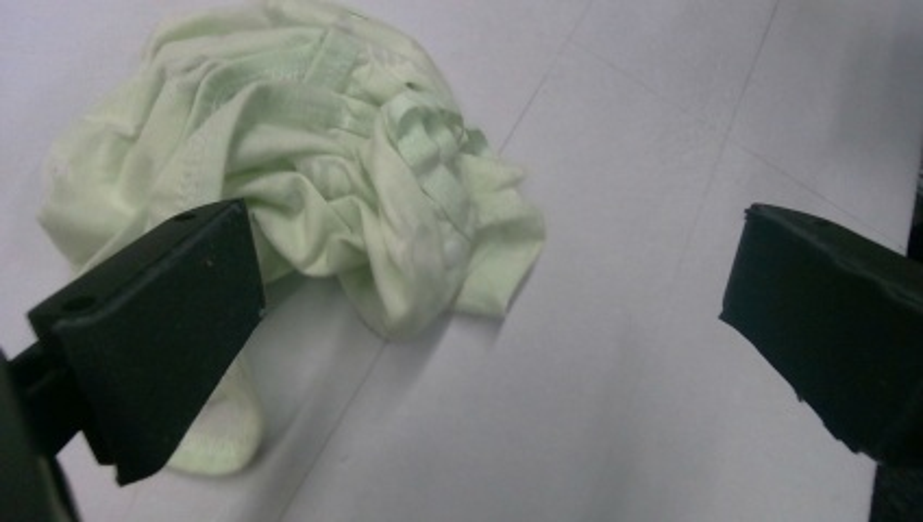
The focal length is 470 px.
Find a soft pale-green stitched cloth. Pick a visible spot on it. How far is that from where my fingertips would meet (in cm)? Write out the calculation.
Where the fingertips would meet: at (504, 288), depth ≈ 11.2 cm
Soft pale-green stitched cloth: at (284, 109), depth ≈ 14.1 cm
Ahead = object depth - fingertip depth = 14.1 - 11.2 = 2.9 cm
Right of the fingertips ≈ -6.3 cm
Down from the fingertips ≈ -5.2 cm
Straight-line distance = √(ahead² + right² + down²) = √(2.9² + (-6.3)² + (-5.2)²) = 8.7 cm
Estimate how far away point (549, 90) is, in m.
0.213
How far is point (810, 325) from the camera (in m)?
0.070
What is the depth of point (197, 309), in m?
0.070
